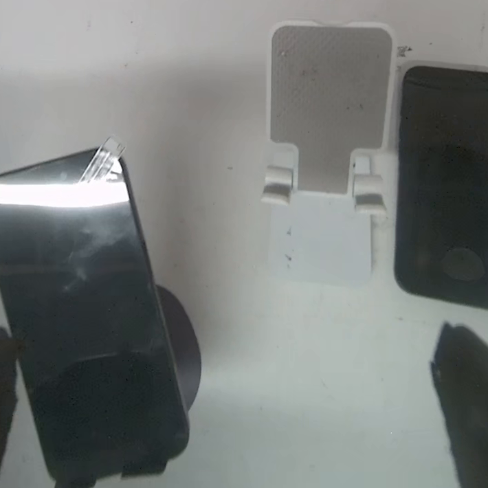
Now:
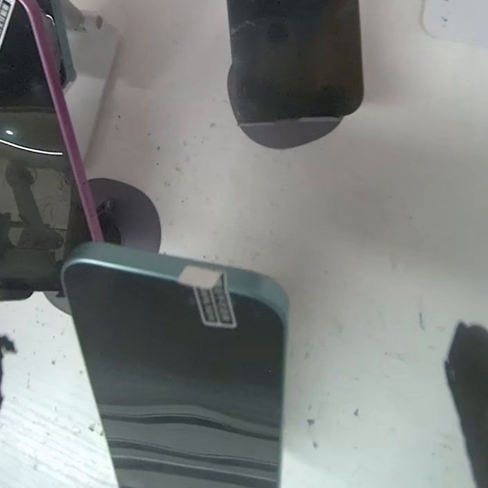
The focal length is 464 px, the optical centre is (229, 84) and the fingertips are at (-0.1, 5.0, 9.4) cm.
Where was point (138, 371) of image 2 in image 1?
out of view
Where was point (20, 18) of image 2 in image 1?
out of view
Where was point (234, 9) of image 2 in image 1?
[25, 367]
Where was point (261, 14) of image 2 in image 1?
[55, 367]
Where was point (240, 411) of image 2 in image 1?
out of view
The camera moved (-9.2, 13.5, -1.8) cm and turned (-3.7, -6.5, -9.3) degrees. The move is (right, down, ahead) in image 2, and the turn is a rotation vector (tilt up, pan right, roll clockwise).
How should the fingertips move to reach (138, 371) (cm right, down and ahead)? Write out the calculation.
Match in image 1: out of view, so can't triangulate
Depth ≈ 15.8 cm
Right of the camera ≈ -3.1 cm
Down from the camera ≈ 9.2 cm
Offset = (right, down, depth) − fingertips = (-3.1, 9.2, 15.8) − (-0.1, 5.0, 9.4) = (-3.0, 4.2, 6.4) cm
Between the fingers? no
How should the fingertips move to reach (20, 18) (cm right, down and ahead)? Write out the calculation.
Match in image 1: out of view, so can't triangulate
Depth ≈ 18.6 cm
Right of the camera = (x − centre x) × depth / focal length = (20 − 229) × 18.6 / 464 = -8.4 cm
Down from the camera = (y − centre y) × depth / focal length = (18 − 84) × 18.6 / 464 = -2.6 cm
Offset = (right, down, depth) − fingertips = (-8.4, -2.6, 18.6) − (-0.1, 5.0, 9.4) = (-8.3, -7.6, 9.2) cm
Between the fingers? no
